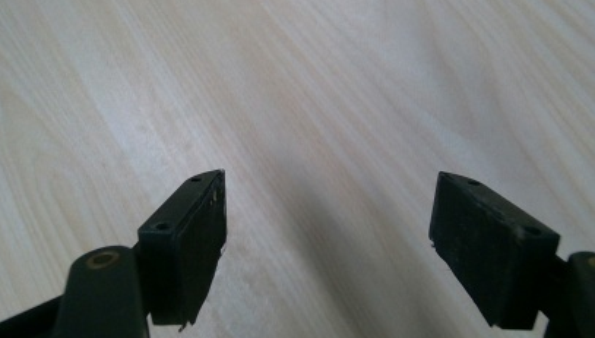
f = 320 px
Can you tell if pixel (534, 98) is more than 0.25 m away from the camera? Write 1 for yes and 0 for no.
0
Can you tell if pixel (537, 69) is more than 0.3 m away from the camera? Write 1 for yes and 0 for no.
0
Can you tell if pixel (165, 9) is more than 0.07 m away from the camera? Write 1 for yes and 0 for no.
1
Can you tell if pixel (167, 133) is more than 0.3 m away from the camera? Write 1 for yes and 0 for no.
0
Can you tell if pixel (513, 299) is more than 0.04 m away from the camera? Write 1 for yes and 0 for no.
1
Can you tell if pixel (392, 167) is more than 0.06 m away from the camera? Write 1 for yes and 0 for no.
1
